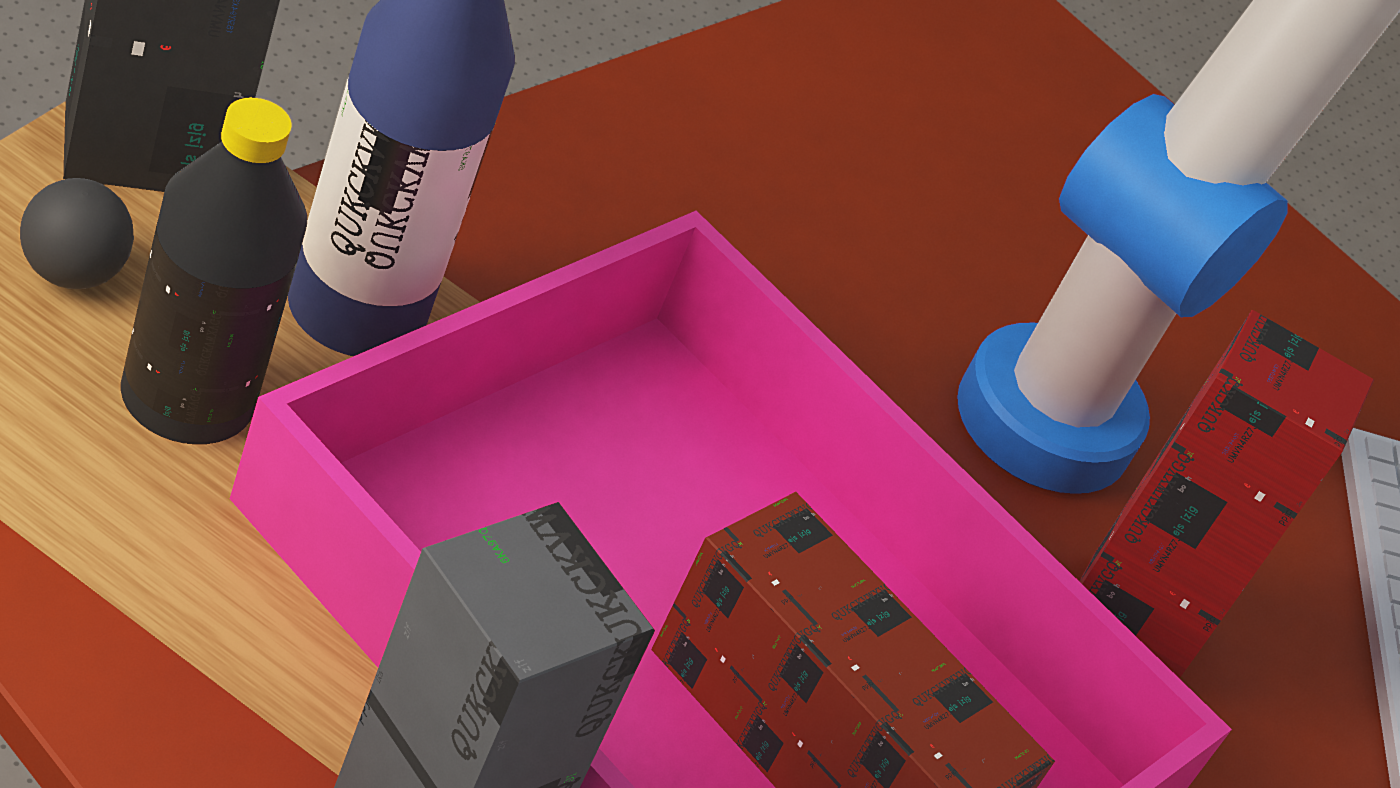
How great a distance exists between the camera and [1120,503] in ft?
4.902

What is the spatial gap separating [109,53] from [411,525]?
0.952 feet

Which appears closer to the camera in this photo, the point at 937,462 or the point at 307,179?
the point at 937,462

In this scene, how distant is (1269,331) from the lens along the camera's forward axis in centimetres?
131.5

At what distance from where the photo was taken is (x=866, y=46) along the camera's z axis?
1721mm

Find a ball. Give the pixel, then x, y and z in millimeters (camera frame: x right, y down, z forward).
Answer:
(76, 233), at (-312, -80, 1317)

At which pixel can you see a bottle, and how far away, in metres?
[216,282], 1.231 metres

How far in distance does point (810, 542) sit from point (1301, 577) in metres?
0.374

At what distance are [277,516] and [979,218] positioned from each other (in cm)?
55.1

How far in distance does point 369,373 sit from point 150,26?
221mm

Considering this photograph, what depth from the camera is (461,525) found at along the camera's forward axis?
132.5cm

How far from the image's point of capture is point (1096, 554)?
1423 mm

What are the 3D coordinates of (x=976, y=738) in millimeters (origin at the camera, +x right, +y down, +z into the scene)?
(127, 159, 1212)

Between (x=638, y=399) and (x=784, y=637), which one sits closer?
(x=784, y=637)

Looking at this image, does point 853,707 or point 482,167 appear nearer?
point 853,707

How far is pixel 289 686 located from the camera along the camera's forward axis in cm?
122.8

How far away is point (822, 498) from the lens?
1418mm

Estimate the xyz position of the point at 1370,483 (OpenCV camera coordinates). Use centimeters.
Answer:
(39.6, 5.3, 155.3)

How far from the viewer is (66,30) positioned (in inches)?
112.44
